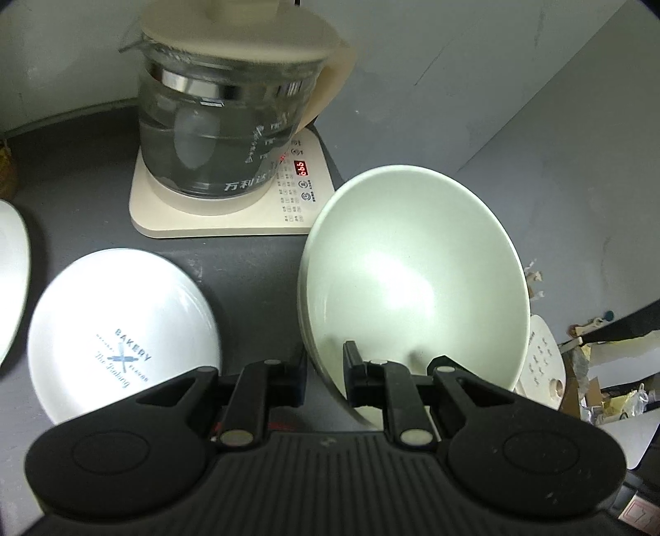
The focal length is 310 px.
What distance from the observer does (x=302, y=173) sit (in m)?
0.334

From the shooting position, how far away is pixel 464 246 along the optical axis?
0.177 meters

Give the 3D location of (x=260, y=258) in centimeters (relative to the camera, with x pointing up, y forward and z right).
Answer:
(1.5, 30.0, -6.7)

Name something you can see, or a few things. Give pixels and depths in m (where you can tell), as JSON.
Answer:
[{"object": "glass kettle", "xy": [223, 120]}, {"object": "pale green bowl", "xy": [413, 280], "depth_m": 0.191}, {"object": "dark counter", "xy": [256, 264], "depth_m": 0.296}]

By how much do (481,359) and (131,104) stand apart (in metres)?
0.423

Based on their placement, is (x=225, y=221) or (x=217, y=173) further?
(x=225, y=221)

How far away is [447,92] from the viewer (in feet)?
1.531

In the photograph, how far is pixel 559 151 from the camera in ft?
1.735

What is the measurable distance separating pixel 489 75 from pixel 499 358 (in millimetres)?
564

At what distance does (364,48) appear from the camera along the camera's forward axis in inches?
12.97

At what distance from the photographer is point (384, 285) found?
0.607 ft

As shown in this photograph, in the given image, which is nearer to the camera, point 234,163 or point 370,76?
point 234,163

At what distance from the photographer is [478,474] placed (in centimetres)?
4.4

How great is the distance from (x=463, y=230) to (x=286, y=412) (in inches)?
8.00

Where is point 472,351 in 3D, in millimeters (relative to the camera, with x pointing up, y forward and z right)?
(-49, 172, 91)

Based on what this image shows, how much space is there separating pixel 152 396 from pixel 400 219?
0.501 feet

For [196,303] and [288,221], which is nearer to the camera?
[196,303]

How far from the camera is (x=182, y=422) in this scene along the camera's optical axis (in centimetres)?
6.1
